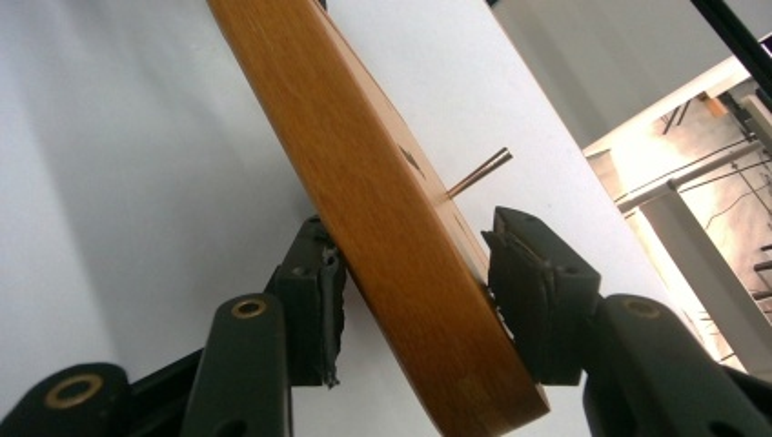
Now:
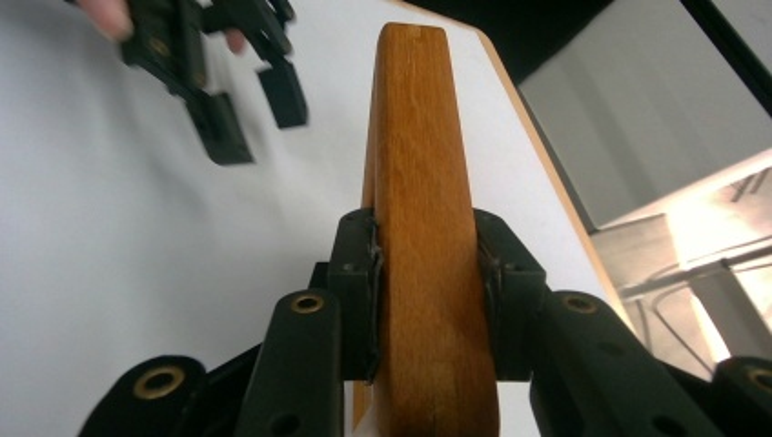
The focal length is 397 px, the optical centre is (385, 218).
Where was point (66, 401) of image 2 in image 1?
[108, 346]
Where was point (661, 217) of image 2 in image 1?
[607, 153]
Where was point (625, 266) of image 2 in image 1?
hidden
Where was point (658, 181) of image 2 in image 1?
[607, 114]
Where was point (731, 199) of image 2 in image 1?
[662, 131]
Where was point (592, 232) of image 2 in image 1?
hidden
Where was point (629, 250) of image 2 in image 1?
hidden
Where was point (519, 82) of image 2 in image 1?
hidden
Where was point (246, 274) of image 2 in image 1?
[281, 191]
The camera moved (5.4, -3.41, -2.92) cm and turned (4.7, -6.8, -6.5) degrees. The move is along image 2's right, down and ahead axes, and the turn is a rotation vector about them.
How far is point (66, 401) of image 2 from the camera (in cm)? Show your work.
In image 1: (108, 346)
Lens distortion: small
Without the rotation = (108, 346) rotated by (-4.7, 6.8, 6.5) degrees = (153, 343)
Disparity in x = 153 - 66 = 87 px
Pixels from centre = 153 - 385 = -232 px
Depth = (focal length * move right - pixels from centre * move ahead) / disparity = (397 * 5.4 - (-232) * (-2.92)) / 87 = (2143.8 - 677.44) / 87 = 1466.36 / 87 = 16.9 cm
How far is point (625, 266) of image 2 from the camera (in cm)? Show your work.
In image 1: hidden, so can't triangulate
Estimated depth ≈ 178.4 cm
